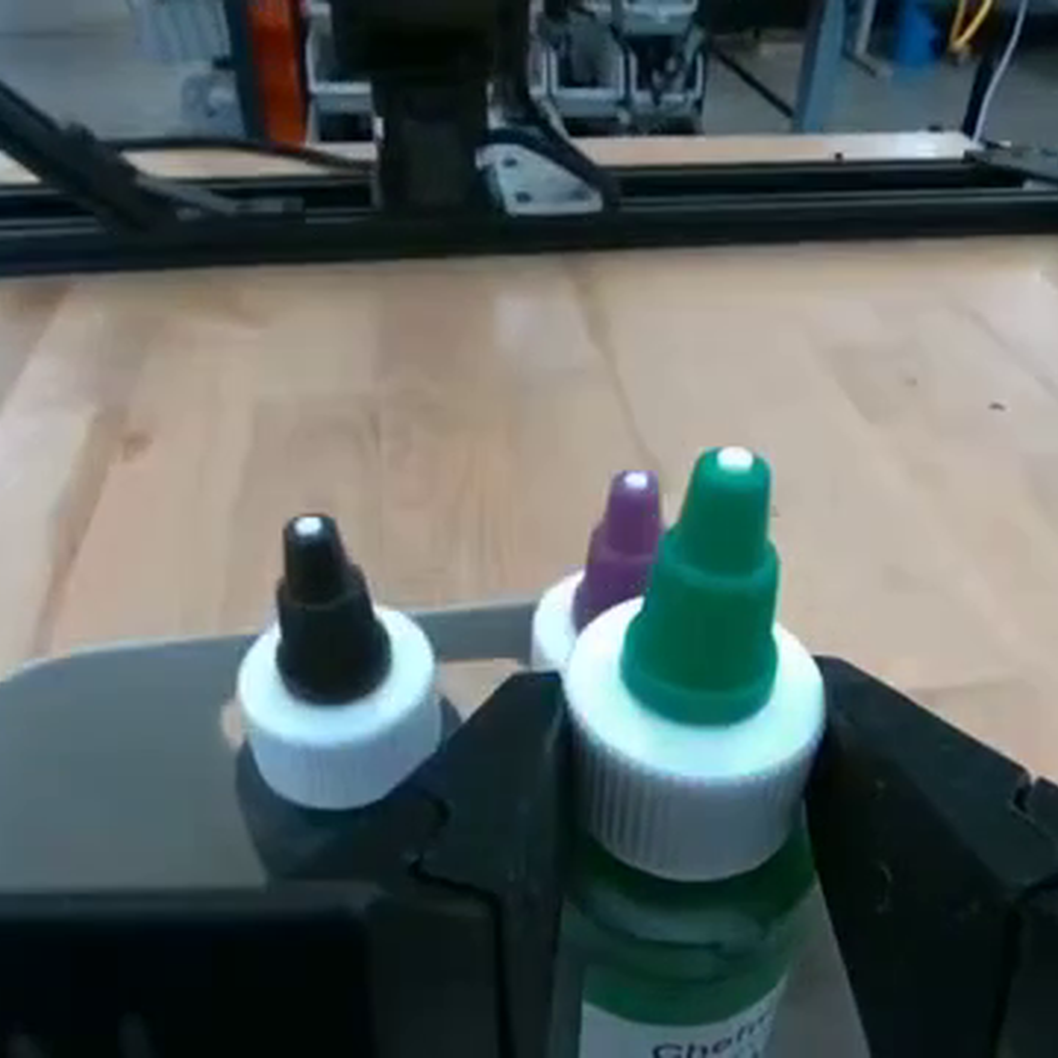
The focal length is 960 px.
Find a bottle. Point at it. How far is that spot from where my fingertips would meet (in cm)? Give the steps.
Where the fingertips would meet: pixel (685, 693), depth: about 10.9 cm
Bottle: pixel (689, 680), depth: about 9.0 cm
Ahead = object depth - fingertip depth = 9.0 - 10.9 = -1.9 cm
Right of the fingertips: about -0.1 cm
Down from the fingertips: about -0.4 cm
Total distance = sqrt(ahead^2 + right^2 + down^2) = sqrt((-1.9)^2 + (-0.1)^2 + (-0.4)^2) = 1.9 cm
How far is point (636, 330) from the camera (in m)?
0.424
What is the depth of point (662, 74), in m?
1.923
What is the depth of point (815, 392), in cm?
38.8
